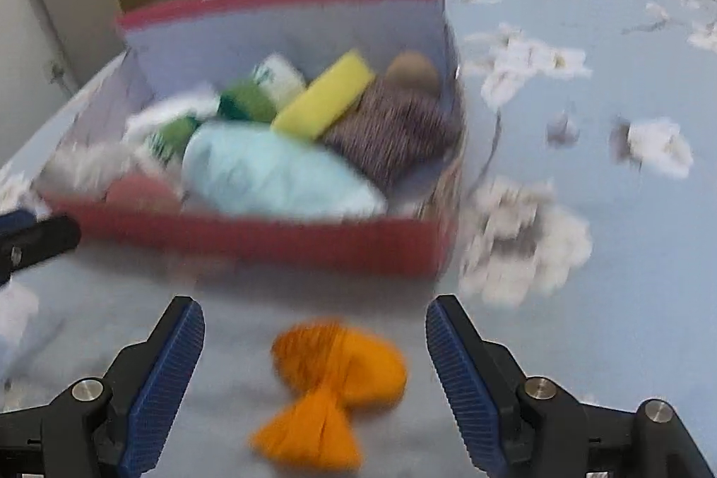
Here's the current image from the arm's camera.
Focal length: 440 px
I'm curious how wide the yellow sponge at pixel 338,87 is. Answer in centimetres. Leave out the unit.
2.7

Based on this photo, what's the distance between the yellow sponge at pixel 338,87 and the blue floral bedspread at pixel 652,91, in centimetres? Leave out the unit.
28.2

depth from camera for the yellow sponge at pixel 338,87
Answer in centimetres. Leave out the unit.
26.3

